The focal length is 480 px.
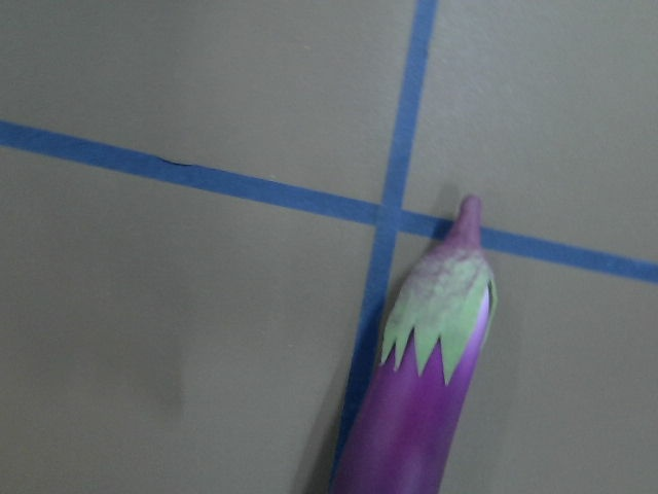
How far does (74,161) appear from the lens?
19.7 centimetres

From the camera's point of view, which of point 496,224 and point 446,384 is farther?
point 496,224

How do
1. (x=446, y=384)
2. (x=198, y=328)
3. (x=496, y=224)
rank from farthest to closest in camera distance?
(x=496, y=224) → (x=198, y=328) → (x=446, y=384)

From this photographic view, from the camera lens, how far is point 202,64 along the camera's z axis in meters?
0.207

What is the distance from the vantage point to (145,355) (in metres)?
0.195

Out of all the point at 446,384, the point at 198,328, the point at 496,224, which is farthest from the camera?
the point at 496,224

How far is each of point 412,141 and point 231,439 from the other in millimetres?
151

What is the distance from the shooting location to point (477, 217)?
0.207 m

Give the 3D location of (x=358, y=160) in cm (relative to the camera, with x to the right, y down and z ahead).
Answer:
(1.3, -4.0, 21.3)

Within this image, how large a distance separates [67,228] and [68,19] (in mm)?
89

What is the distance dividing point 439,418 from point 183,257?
0.393 feet

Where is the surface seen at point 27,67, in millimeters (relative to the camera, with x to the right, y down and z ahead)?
(-125, -75, 197)

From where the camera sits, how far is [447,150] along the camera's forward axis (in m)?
0.219

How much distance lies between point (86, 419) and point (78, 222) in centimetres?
7.9

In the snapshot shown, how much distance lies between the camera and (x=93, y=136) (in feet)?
0.652

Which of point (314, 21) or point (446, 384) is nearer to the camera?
point (446, 384)

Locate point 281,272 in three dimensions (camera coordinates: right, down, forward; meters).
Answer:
(-0.021, 0.010, 0.205)

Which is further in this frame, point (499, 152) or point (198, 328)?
point (499, 152)

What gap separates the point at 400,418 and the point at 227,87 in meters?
0.153

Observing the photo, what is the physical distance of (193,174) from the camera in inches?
7.99

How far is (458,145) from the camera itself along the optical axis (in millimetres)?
220

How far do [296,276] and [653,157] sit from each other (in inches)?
7.26

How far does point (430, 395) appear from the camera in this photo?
17.5 cm
